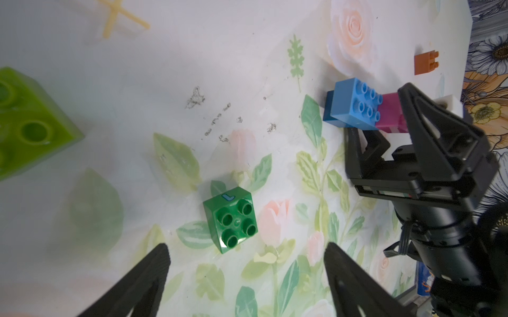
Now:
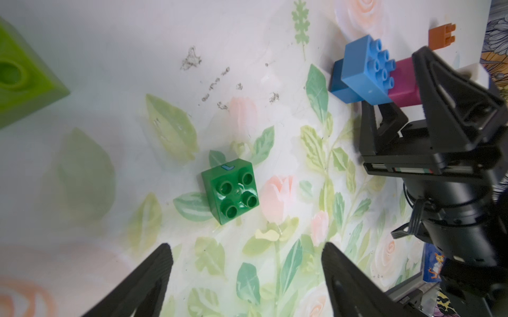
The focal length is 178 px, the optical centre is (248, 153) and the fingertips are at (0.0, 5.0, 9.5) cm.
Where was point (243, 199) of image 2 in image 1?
[243, 228]
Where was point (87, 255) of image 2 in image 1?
[92, 288]
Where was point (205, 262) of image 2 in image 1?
[206, 288]
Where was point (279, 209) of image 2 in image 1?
[276, 232]
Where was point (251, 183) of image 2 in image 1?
[250, 213]
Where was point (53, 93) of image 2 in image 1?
[70, 141]
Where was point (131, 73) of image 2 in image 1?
[141, 115]
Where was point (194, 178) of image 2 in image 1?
[196, 207]
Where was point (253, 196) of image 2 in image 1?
[252, 225]
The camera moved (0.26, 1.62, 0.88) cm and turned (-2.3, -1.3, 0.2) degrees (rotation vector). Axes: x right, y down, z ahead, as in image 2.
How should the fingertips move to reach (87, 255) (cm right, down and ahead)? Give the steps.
Match in image 1: (92, 288)
Lens distortion: small, but non-square pixels can throw off triangulation
Depth ~ 9.9 cm
Right of the camera ~ -9.0 cm
Down from the camera ~ 5.4 cm
From the fingertips = (right, down, depth) - fingertips = (-9.0, 5.4, 9.9) - (0.0, 5.0, 9.5) = (-9.0, 0.4, 0.4) cm
Between the fingers? no
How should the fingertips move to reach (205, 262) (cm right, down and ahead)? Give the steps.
Match in image 1: (206, 288)
Lens distortion: small, but non-square pixels can throw off triangulation
Depth ~ 13.7 cm
Right of the camera ~ -3.3 cm
Down from the camera ~ 7.9 cm
From the fingertips = (right, down, depth) - fingertips = (-3.3, 7.9, 13.7) - (0.0, 5.0, 9.5) = (-3.3, 2.9, 4.2) cm
Between the fingers? no
